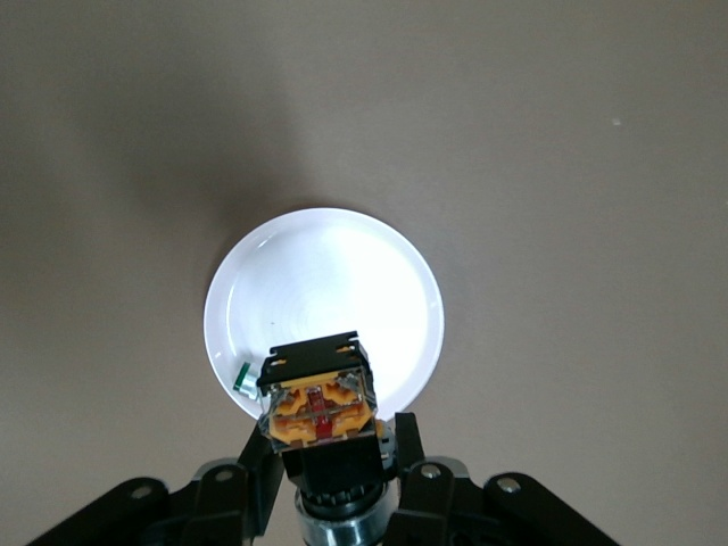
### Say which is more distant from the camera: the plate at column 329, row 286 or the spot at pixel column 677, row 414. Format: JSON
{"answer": "spot at pixel column 677, row 414"}

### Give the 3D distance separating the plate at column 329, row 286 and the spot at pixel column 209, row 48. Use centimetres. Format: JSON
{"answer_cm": 19.4}

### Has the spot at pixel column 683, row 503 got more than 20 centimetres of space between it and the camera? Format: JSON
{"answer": true}

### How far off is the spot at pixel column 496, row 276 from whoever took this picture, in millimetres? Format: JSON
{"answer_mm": 365}

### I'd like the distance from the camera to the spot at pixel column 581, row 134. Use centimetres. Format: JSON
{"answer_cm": 35.1}

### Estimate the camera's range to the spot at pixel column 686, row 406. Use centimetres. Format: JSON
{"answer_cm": 40.4}

